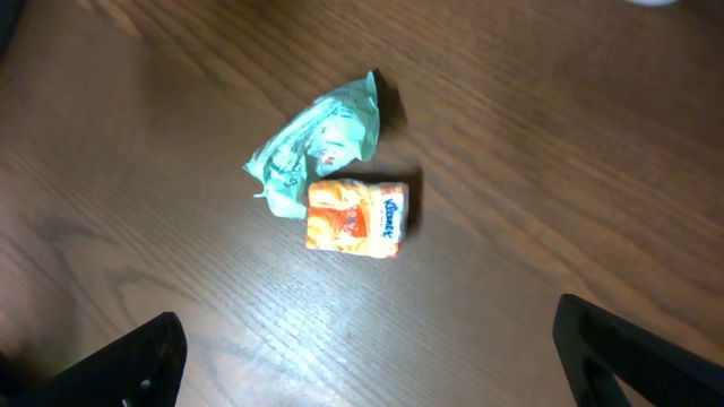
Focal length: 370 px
In the pointing direction, the distance still to close between the jaws and the packet at (358, 210) is 167 mm.
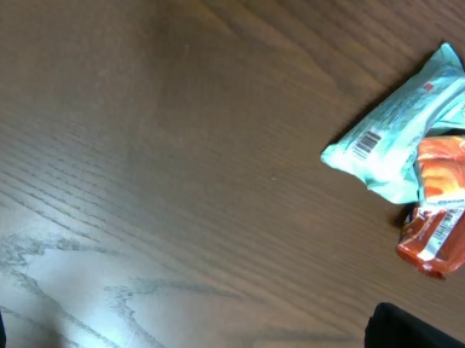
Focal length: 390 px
In the pointing direction, the distance still to close between the jaws and the green packet at (442, 102) is 191 mm.
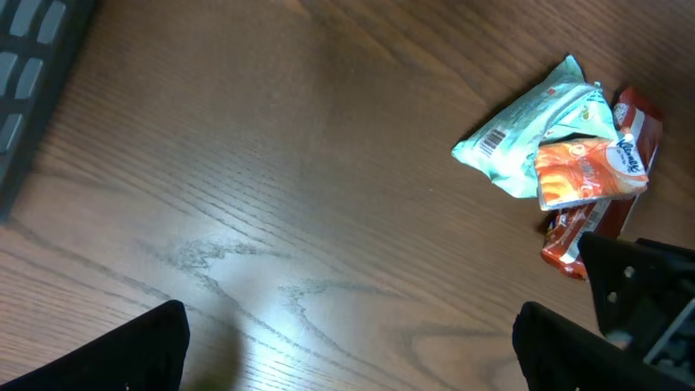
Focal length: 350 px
In the pointing direction, the distance still to close between the jaws and the orange packet at (590, 168) is 183 mm.
